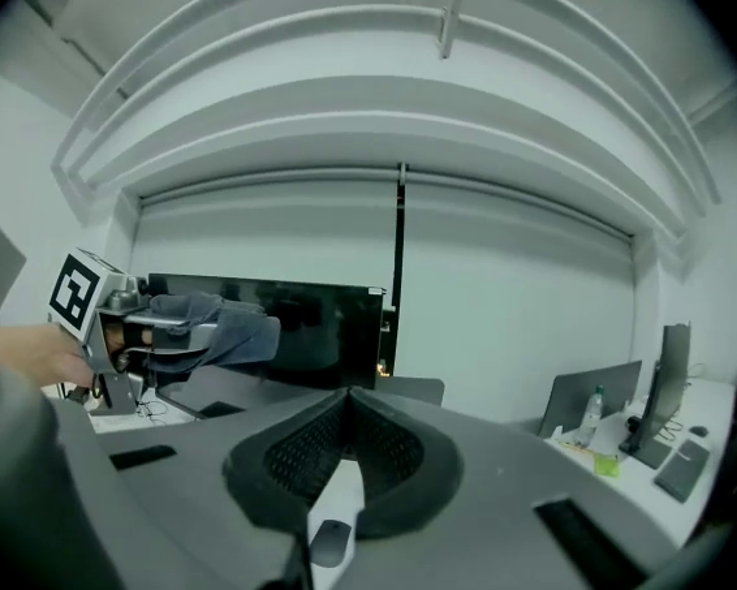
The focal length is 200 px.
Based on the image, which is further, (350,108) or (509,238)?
(509,238)

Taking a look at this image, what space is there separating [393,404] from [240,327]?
0.575ft

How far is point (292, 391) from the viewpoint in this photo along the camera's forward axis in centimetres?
34.4

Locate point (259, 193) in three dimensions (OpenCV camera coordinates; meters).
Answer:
(-0.518, -0.491, 0.800)

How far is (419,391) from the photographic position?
476mm

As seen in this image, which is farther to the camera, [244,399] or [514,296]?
[514,296]

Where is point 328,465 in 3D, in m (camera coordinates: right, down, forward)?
(-0.020, 0.093, 0.087)

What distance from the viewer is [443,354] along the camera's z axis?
756 mm

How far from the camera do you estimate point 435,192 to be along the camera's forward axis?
0.789m

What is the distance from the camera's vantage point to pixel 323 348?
1.128 feet

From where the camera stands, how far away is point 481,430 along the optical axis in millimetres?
61

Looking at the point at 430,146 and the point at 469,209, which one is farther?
the point at 469,209

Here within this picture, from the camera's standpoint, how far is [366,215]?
78.9 centimetres

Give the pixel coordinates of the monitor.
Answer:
(315, 326)

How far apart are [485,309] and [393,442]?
0.837m

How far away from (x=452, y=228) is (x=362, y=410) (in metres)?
0.846

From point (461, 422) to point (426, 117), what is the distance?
37.24 inches

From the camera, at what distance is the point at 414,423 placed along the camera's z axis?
0.071 meters
